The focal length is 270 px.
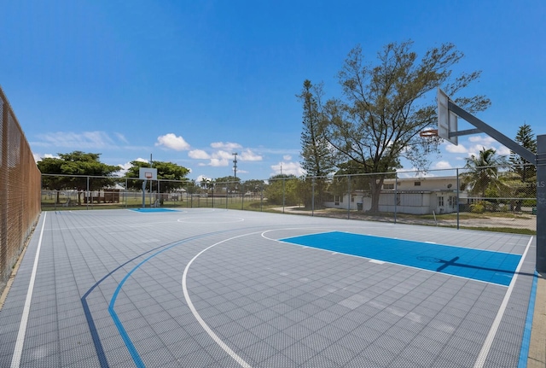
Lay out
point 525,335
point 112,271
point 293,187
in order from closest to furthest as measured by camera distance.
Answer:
point 525,335 → point 112,271 → point 293,187

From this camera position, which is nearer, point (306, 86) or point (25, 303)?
point (25, 303)

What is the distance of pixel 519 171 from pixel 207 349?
693 inches

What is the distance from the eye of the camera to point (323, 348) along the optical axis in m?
2.67

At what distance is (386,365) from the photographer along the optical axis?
7.88 feet

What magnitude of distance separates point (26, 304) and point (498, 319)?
20.4 feet

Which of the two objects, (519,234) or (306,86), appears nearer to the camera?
(519,234)

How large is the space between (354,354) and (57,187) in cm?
3424

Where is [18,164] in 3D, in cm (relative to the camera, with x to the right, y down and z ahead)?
(-613, -47, 650)

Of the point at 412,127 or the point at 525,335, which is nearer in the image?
the point at 525,335

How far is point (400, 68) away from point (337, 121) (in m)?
5.85

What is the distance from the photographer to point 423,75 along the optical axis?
761 inches

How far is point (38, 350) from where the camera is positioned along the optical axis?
261cm

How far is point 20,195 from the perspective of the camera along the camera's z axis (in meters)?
6.80

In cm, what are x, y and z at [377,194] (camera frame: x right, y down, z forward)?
(802, 79, 2070)

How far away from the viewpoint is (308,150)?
92.2ft

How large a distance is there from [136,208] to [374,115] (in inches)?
869

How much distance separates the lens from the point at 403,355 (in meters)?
2.55

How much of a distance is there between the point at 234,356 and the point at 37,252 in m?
7.24

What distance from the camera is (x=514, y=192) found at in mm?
14992

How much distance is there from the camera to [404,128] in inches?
819

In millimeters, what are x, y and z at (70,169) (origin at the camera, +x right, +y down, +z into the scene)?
(-20857, -1493, 27781)

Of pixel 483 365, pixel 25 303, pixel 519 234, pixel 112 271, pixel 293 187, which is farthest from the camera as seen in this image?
pixel 293 187
